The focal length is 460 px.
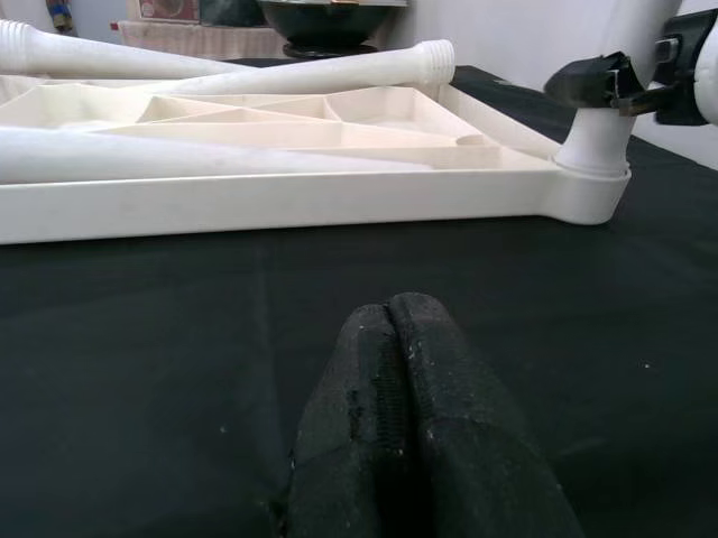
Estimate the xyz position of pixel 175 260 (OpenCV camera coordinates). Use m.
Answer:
(-0.105, -0.005, 0.254)

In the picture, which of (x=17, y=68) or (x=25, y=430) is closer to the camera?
(x=25, y=430)

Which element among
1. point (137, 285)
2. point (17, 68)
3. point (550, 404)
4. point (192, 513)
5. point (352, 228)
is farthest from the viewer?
point (17, 68)

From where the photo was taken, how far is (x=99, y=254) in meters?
0.25

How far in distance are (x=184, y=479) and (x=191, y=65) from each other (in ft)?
1.48

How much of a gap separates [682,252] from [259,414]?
0.29 m

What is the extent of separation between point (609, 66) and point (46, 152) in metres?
0.32

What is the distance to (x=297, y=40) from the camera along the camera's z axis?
1.23m

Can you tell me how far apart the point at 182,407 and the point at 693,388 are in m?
0.22

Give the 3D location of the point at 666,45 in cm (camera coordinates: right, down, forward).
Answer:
(16.9, -12.4, 25.1)

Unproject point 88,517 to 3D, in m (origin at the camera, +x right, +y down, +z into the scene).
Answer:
(-0.084, 0.076, 0.139)

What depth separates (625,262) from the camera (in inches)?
11.29

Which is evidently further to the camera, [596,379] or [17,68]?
[17,68]

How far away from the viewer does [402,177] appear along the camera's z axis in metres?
0.28

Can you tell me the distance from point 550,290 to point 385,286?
94 mm

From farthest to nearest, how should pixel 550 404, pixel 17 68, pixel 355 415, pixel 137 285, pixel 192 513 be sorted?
pixel 17 68, pixel 137 285, pixel 550 404, pixel 192 513, pixel 355 415

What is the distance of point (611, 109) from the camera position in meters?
0.27

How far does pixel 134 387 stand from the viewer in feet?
0.60

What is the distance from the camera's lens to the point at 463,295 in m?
0.24

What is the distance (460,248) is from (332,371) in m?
0.22

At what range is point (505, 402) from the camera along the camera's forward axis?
0.07m

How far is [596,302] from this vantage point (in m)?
0.25

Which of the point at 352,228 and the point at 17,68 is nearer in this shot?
the point at 352,228
